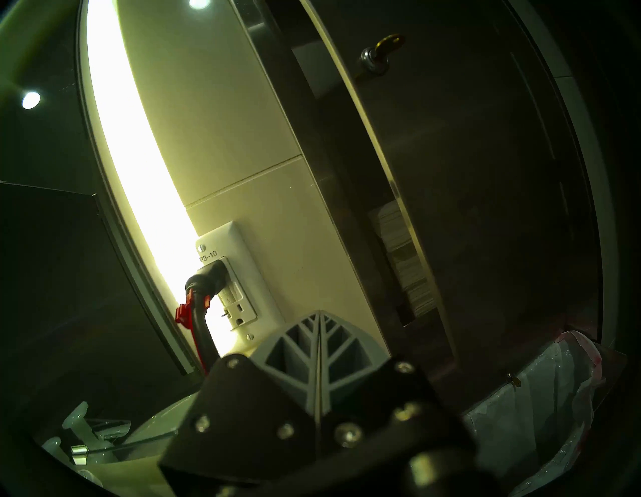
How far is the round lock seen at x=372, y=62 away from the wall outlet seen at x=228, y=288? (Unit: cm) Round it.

22

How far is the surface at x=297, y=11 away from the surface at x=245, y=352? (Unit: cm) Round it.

37

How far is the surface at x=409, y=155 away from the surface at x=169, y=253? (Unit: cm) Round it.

22

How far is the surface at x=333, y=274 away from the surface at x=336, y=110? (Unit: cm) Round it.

16

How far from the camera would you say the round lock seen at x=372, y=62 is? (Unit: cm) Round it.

16

